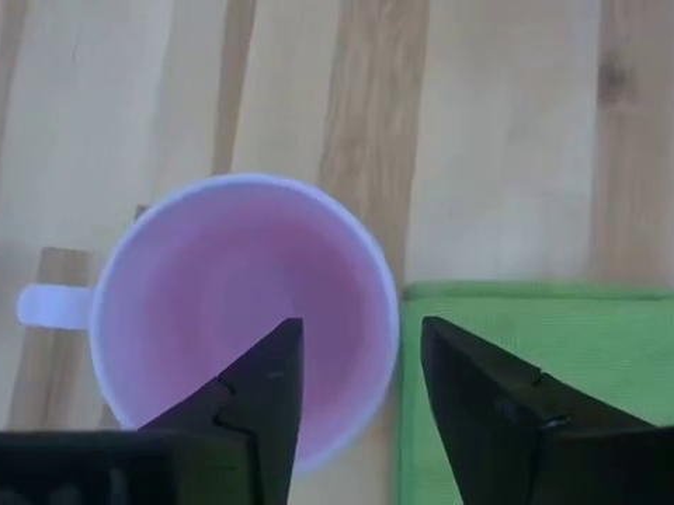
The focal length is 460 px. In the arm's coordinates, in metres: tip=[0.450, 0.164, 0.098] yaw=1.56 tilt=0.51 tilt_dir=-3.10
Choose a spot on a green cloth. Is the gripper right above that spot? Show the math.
Green cloth: at (641, 345)
Spot straight below the gripper: (347, 328)
Gap right in the picture ≈ 0.126 m
Gap up in the picture ≈ -0.009 m
Picture right, in the arm's axes = (cos(yaw), sin(yaw)) = (cos(1.56), sin(1.56)) = (0.011, 1.000)
Picture up, in the arm's axes = (-sin(yaw), cos(yaw)) = (-1.000, 0.011)
Move = gap right · picture right + gap up · picture up = 0.126 · (0.011, 1.000) + (-0.009) · (-1.000, 0.011) = (0.010, 0.126) m
Goal = tip + move = (0.450, 0.164) + (0.010, 0.126) = (0.460, 0.290) m
Distance to move = √(0.010² + 0.126²) = 0.126 m
Lined up (within 0.02 m)? 0.126 ≥ 0.02, so no
